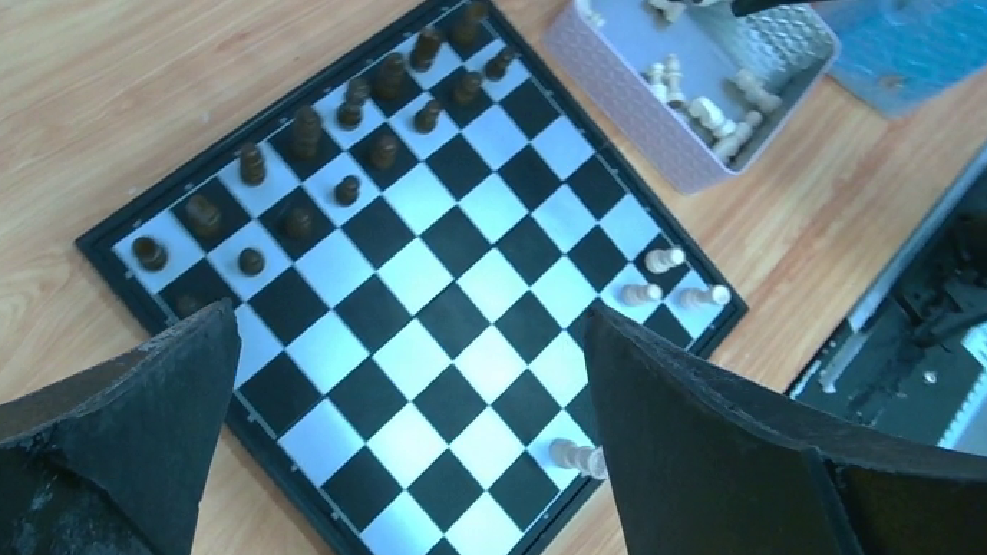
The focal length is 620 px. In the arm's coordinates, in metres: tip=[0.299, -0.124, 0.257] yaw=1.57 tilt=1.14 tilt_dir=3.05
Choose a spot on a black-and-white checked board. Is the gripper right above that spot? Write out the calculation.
Black-and-white checked board: at (412, 389)
Spot straight below the gripper: (332, 364)
Gap right in the picture ≈ 0.048 m
Gap up in the picture ≈ -0.014 m
Picture right, in the arm's axes = (cos(yaw), sin(yaw)) = (cos(1.57), sin(1.57)) = (0.001, 1.000)
Picture up, in the arm's axes = (-sin(yaw), cos(yaw)) = (-1.000, 0.001)
Move = gap right * picture right + gap up * picture up = 0.048 * (0.001, 1.000) + (-0.014) * (-1.000, 0.001) = (0.014, 0.048) m
New position = tip + move = (0.299, -0.124) + (0.014, 0.048) = (0.313, -0.076) m
Length of the move = sqrt(0.014^2 + 0.048^2) = 0.050 m
Lined up (within 0.02 m)? 0.050 >= 0.02, so no
